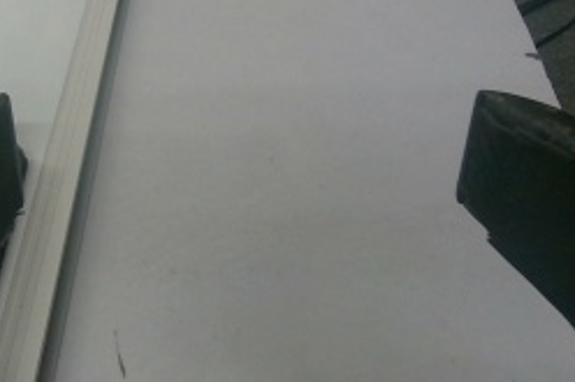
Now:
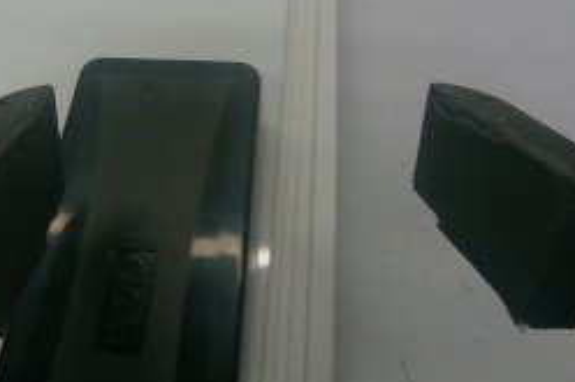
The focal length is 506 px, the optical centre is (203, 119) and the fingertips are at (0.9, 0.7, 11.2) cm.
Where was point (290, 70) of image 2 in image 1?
[60, 117]
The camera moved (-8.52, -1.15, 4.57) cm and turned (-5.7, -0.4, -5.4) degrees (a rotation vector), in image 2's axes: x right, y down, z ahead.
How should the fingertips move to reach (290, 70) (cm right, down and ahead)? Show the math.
In image 1: (60, 117)
Lens distortion: small
Corrected for the turn = (60, 117) rotated by (5.7, 0.4, 5.4) degrees = (66, 53)
Parallax in x = 66 - 290 = -224 px
Pixels from centre = 66 - 203 = -137 px
Depth = (focal length · move right - pixels from centre · move ahead) / parallax = (506 · (-8.52) - (-137) · 4.57) / (-224) = (-4311.12 - (-626.09)) / (-224) = -3685.03 / (-224) = 16.5 cm
Right of the camera = (x - centre x) · depth / focal length = (290 - 203) · 16.5 / 506 = 2.8 cm
Down from the camera = (y - centre y) · depth / focal length = (70 - 119) · 16.5 / 506 = -1.6 cm
From the fingertips = (right, down, depth) - fingertips = (2.8, -1.6, 16.5) - (0.9, 0.7, 11.2) = (1.9, -2.3, 5.3) cm
Between the fingers? no
